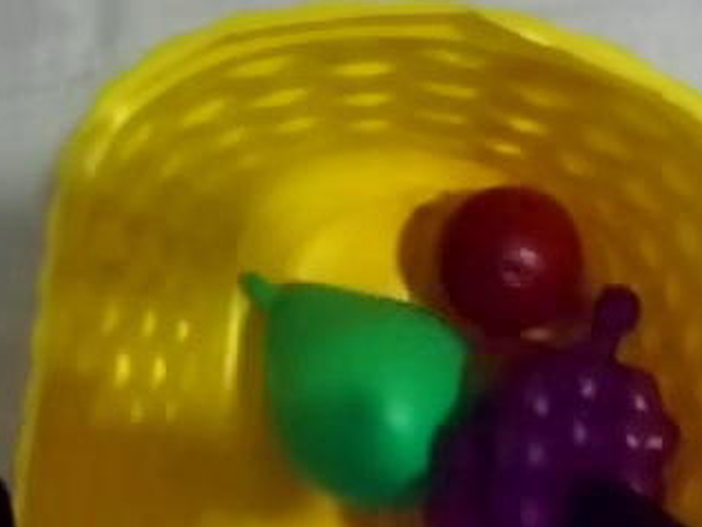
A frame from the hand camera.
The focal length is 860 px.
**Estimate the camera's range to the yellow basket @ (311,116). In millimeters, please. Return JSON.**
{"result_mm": 268}

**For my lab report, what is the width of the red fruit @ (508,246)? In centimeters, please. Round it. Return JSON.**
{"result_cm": 5}

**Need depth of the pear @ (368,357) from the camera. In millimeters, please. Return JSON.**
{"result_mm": 268}

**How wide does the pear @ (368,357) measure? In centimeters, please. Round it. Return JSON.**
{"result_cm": 6}

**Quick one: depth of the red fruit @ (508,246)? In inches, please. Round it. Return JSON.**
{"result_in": 11}

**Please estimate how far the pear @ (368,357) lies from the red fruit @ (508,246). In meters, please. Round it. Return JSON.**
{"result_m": 0.06}

